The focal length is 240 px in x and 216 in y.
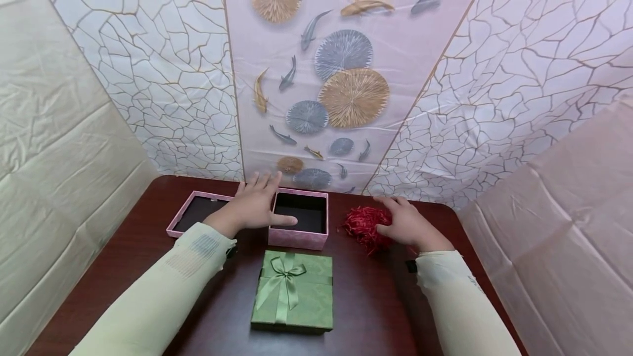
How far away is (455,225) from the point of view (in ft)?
2.70

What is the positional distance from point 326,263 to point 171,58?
0.56 meters

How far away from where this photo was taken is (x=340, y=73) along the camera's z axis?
476mm

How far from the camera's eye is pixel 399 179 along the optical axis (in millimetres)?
730

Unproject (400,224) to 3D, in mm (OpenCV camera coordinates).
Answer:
(195, 114, 525)

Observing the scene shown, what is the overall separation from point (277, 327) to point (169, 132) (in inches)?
21.89

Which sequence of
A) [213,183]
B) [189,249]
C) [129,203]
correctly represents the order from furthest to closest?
[213,183] > [129,203] > [189,249]

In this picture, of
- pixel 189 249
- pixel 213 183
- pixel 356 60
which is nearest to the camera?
pixel 189 249

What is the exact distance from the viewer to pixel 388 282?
60.1 centimetres

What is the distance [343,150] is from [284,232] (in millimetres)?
282

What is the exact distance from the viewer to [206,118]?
1.879 feet

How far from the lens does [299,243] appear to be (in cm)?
61.9

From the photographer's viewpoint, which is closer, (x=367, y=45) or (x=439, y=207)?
(x=367, y=45)

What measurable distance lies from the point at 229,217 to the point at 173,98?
32.7cm

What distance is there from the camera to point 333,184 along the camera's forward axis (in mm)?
778

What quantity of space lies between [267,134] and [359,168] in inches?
11.31

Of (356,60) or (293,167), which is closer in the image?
(356,60)

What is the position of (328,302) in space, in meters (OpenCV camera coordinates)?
(0.034, 0.269, 0.465)

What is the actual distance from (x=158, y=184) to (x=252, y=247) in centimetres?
38.3

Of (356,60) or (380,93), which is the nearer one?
(356,60)

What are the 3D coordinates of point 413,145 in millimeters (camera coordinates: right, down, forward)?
(268, -93, 625)

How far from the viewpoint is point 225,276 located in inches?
22.63

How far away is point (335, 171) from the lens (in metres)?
0.72
